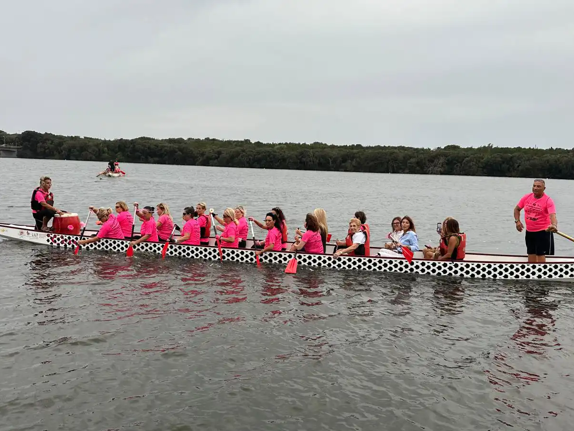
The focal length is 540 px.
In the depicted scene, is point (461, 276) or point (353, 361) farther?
point (461, 276)

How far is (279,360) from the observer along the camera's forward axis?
840 centimetres

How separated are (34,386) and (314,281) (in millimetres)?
7665

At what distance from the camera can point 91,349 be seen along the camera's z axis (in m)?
8.60

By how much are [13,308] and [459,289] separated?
32.5 feet

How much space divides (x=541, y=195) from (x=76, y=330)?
10.8 meters

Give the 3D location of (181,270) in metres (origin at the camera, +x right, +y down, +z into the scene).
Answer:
(-2.86, 1.48, 14.60)

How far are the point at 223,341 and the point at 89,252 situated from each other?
9.33m

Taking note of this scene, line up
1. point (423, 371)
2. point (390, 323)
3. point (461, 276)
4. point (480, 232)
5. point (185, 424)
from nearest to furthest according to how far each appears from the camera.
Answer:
point (185, 424)
point (423, 371)
point (390, 323)
point (461, 276)
point (480, 232)

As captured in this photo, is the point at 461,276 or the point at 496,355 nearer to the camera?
the point at 496,355

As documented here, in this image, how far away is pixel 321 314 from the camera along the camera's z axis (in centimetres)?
1088

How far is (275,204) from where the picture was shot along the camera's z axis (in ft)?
143

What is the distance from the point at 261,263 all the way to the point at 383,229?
14638 mm

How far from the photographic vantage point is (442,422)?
665 centimetres

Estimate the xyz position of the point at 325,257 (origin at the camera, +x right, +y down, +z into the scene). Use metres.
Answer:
(1.04, 1.16, 14.86)

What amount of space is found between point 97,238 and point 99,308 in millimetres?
6456

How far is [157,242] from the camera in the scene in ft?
53.5

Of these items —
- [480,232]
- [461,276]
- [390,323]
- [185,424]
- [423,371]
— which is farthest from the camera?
[480,232]

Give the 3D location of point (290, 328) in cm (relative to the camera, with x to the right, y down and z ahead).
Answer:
(6, 208, 999)

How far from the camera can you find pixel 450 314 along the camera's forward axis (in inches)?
437

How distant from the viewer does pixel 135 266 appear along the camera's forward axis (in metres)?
15.0

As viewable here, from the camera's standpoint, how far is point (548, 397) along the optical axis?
24.1 feet

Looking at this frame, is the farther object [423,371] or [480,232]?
[480,232]
